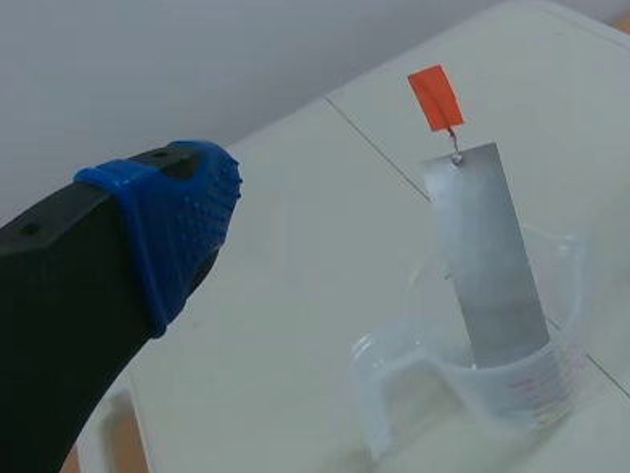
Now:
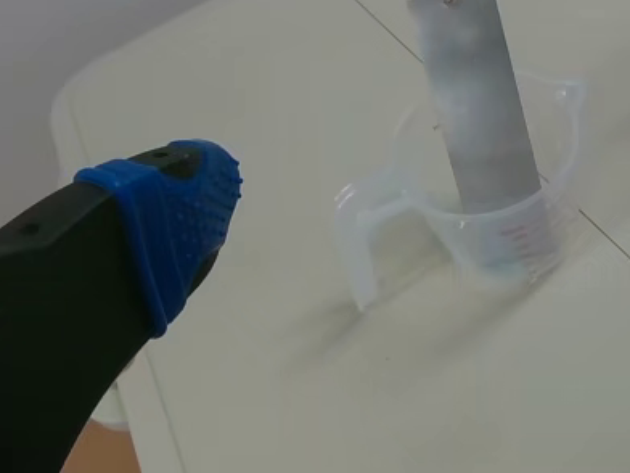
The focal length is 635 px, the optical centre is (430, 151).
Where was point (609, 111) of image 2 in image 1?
[613, 255]
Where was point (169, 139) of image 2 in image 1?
hidden
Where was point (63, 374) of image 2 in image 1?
on the gripper
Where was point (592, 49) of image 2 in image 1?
[594, 193]
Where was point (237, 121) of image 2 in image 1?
[258, 262]
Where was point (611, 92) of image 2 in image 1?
[614, 236]
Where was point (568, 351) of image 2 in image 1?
out of view
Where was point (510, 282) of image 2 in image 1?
[521, 430]
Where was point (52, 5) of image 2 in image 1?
[89, 147]
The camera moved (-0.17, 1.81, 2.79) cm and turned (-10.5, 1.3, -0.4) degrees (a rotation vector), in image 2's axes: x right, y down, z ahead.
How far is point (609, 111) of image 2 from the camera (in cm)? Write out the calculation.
Match in image 1: (613, 255)
Lens distortion: small
Without the rotation = (613, 255) rotated by (10.5, -1.3, 0.4) degrees = (595, 139)
Parallax in y = 139 - 111 = 28 px
Pixels from centre = 139 - 151 = -12 px
Depth = (focal length × move down - pixels from centre × move ahead) / parallax = (635 × 1.81 - (-12) × 2.79) / 28 = (1149.35 - (-33.48)) / 28 = 1182.83 / 28 = 42.2 cm
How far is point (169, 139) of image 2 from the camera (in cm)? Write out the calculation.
Match in image 1: hidden, so can't triangulate
Depth by eye ≈ 49.3 cm
